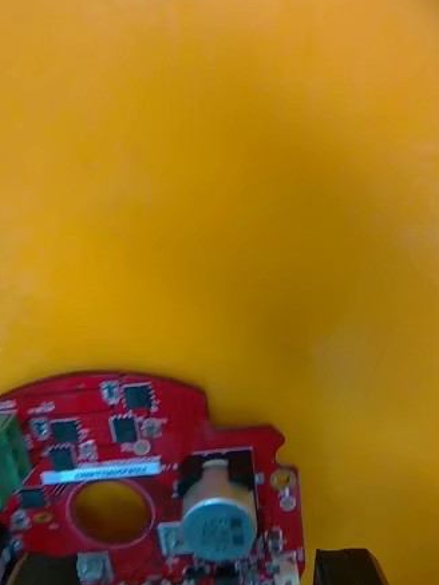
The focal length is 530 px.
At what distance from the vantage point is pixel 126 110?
0.302 ft

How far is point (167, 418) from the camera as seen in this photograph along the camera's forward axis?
0.382 feet

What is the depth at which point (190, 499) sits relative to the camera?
0.363 feet

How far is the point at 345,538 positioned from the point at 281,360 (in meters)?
0.062

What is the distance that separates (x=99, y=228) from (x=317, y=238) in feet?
0.138

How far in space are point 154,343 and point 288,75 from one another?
0.058 meters

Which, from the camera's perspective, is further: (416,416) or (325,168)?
(416,416)

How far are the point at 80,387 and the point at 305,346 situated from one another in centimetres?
5.0

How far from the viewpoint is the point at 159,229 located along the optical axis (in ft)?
0.332

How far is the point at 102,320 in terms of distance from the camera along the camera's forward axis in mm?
109

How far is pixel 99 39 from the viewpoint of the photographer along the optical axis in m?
0.087

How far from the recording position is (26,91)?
0.090 m

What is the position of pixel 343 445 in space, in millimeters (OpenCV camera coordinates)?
(30, 37, 126)

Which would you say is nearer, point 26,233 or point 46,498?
point 26,233

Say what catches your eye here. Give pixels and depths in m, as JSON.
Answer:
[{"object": "circuit board", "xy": [117, 497], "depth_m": 0.127}]

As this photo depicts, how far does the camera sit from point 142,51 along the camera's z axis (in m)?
0.088

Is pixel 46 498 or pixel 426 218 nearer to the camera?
pixel 426 218

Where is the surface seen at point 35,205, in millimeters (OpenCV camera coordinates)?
(-35, -16, 98)
